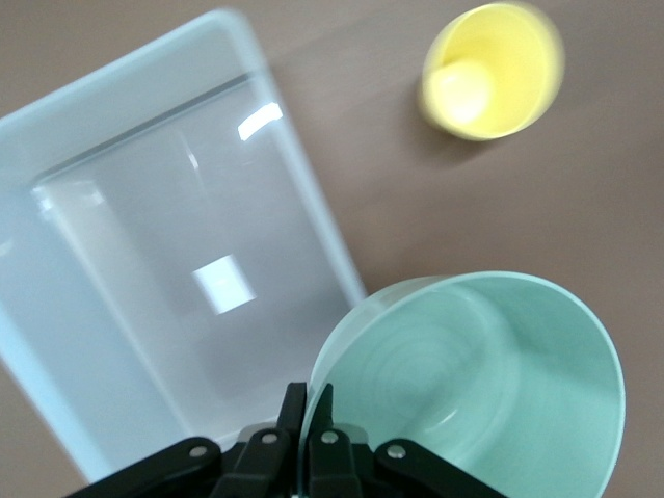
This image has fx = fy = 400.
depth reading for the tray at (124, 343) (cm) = 37.0
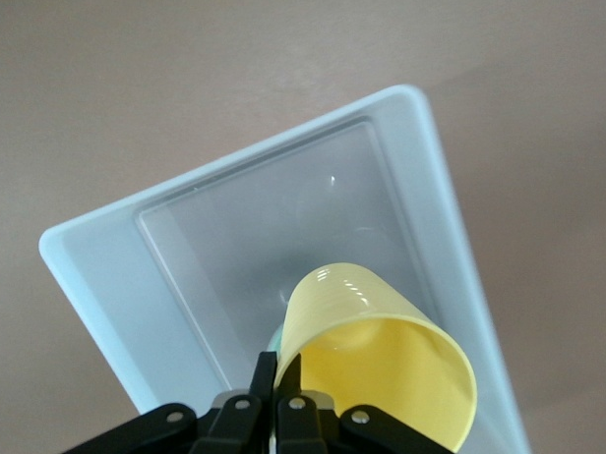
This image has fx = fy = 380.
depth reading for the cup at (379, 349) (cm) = 22.1
